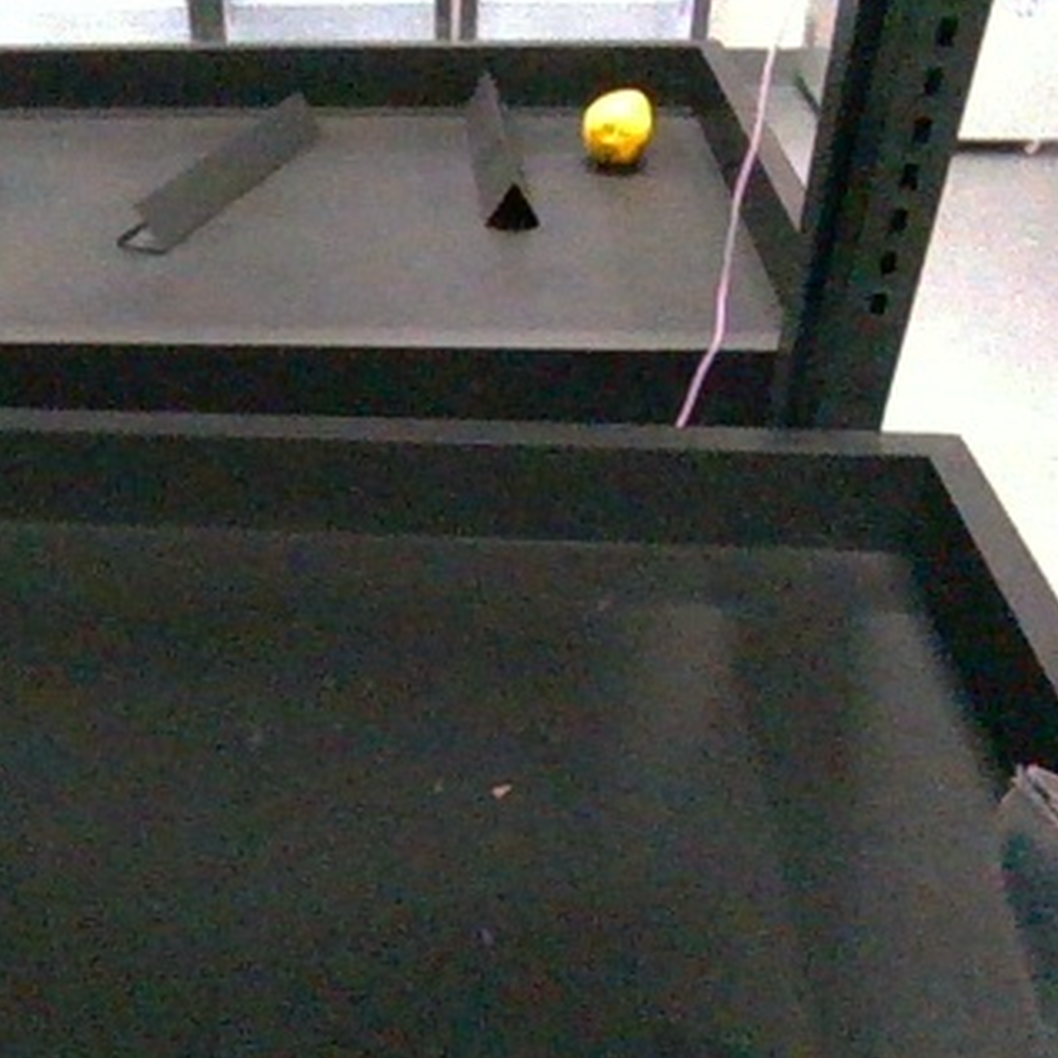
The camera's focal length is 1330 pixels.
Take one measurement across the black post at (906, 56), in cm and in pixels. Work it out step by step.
Physical span ≈ 6.9 cm
Edge pixels: (834, 42), (972, 69)
Span in pixels = sqrt((972 - 834)^2 + (69 - 42)^2) = 141 px
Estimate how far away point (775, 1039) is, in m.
0.53
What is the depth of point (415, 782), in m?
0.65
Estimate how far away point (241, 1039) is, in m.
0.53
